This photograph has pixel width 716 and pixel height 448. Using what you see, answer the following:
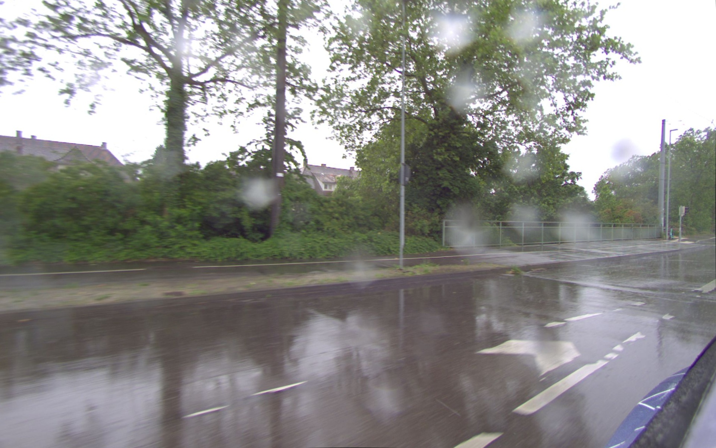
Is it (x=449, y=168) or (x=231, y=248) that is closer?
(x=231, y=248)

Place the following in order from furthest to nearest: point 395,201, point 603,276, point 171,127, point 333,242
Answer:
point 395,201 > point 333,242 > point 171,127 > point 603,276

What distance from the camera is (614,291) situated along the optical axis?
27.4 feet

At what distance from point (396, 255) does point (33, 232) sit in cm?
1128

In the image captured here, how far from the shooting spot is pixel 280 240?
12864 mm

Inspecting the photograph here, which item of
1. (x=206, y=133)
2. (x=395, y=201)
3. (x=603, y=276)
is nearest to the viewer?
(x=603, y=276)

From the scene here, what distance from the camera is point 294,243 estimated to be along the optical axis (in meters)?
13.0

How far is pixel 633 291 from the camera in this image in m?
8.37

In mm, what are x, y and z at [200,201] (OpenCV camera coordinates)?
(-4844, -562, 11745)

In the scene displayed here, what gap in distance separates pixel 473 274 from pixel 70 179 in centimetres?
1210

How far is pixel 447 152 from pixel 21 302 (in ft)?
50.0

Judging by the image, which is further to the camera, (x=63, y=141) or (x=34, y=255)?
(x=63, y=141)

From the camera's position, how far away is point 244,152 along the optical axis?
16.4 metres

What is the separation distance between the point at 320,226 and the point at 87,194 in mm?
7452

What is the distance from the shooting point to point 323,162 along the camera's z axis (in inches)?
2855

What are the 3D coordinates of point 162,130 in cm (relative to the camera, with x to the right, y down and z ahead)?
(-592, -267, 1152)

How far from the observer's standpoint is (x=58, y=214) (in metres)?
10.8

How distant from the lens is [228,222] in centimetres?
1283

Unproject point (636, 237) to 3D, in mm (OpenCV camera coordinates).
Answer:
(23123, 1385, 30226)

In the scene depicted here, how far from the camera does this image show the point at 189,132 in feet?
45.9

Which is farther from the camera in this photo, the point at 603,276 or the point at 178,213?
the point at 178,213

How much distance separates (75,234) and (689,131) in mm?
62372

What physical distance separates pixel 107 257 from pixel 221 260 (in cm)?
306
